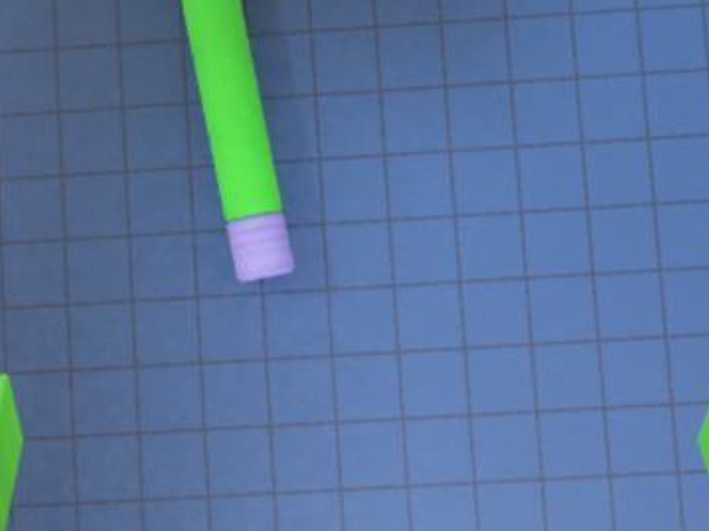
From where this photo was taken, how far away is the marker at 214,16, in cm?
It's about 26.0 centimetres away.
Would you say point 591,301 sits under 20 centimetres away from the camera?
no
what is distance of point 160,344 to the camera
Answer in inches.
The camera is 10.7 inches from point 160,344.
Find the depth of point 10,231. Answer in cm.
Looks like 27.1 centimetres.
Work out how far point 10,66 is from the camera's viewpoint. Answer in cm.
27.1 centimetres.
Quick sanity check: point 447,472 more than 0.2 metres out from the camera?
yes
